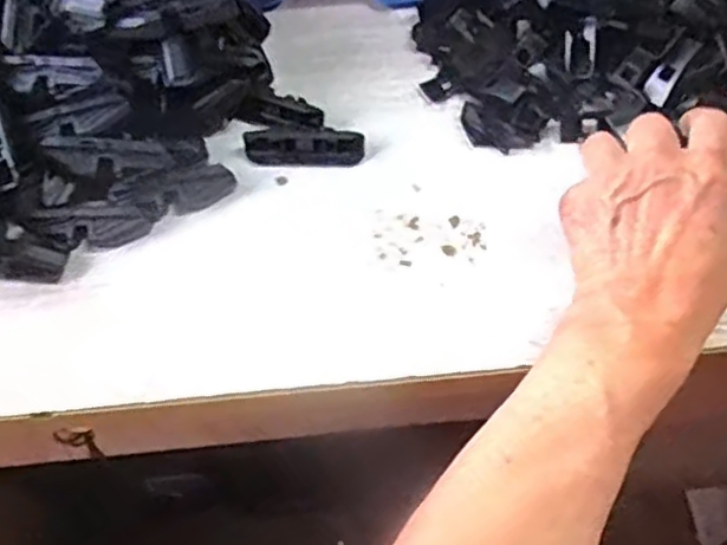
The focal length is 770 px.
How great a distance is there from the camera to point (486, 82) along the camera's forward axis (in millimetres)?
485

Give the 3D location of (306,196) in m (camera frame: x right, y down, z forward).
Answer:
(-0.034, -0.046, 0.468)

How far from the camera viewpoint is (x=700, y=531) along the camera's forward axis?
105.1 cm

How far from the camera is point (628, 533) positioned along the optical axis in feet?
3.502

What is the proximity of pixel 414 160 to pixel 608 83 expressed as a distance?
12.9cm

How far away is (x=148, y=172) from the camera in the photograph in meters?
0.449

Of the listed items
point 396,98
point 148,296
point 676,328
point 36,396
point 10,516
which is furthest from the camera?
point 10,516

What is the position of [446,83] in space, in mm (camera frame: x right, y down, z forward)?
(54, -123, 502)

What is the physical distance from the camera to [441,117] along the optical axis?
491mm

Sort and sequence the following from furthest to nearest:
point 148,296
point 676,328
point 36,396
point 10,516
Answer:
point 10,516, point 148,296, point 36,396, point 676,328

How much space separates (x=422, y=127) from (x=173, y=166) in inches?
6.17

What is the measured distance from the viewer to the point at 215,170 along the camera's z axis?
458 mm

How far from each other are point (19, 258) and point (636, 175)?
337 mm

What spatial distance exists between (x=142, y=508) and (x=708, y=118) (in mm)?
852

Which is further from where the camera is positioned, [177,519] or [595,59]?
[177,519]

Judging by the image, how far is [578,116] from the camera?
18.60 inches

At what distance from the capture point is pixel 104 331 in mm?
433

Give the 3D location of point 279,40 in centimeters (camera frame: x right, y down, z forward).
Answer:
(-5.7, -15.8, 52.7)

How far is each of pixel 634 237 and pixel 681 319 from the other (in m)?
0.045

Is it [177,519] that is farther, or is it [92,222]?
[177,519]

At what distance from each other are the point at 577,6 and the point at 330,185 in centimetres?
18.9

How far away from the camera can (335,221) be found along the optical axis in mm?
457

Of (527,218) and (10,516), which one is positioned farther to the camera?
(10,516)
